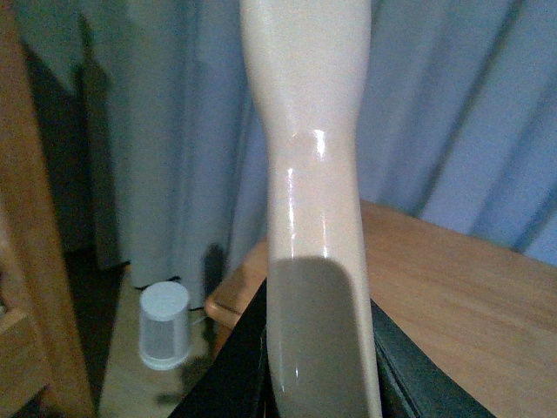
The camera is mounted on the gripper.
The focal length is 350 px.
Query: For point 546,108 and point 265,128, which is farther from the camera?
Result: Point 546,108.
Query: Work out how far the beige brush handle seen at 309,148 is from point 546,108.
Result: Roughly 57.9 cm.
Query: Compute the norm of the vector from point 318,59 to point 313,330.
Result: Roughly 6.8 cm.
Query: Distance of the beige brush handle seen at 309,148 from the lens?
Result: Roughly 8.5 cm.
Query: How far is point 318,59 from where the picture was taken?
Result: Roughly 9.2 cm.
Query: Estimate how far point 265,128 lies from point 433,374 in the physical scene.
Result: Roughly 7.1 cm.
